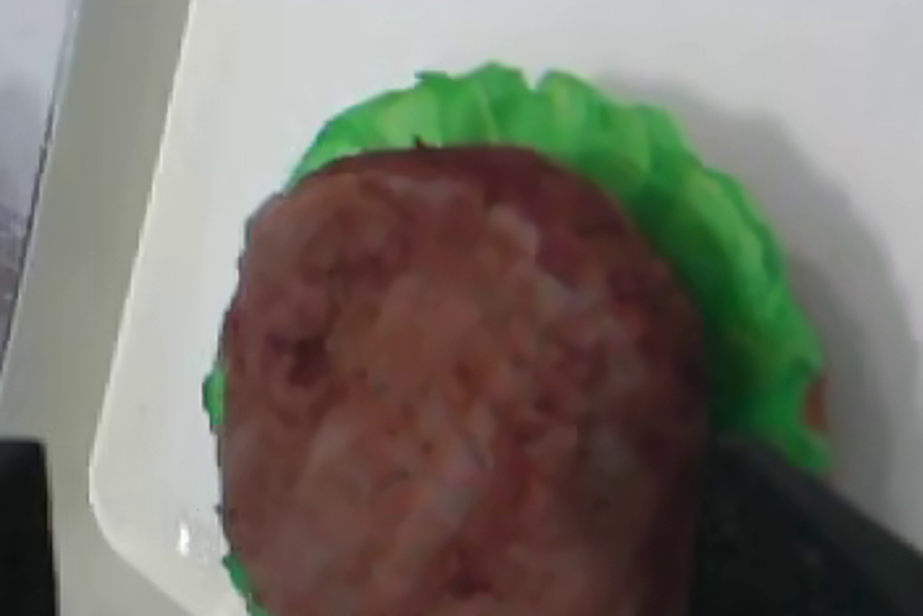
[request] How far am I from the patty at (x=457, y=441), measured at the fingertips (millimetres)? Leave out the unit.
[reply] 44
